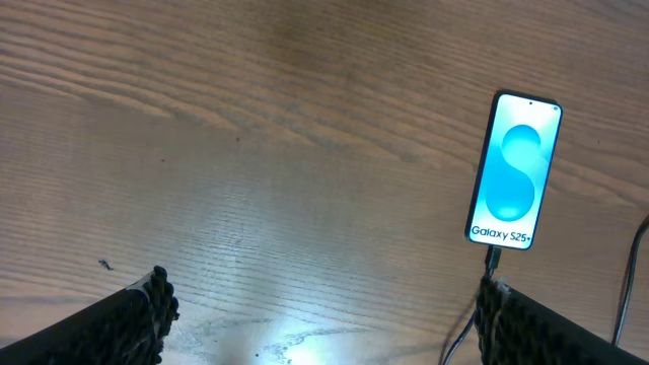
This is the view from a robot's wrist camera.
The distance between the lens and the phone located at (521, 135) is 34 cm.
The true length of the phone located at (521, 135), not its pixel size, is 16 cm.
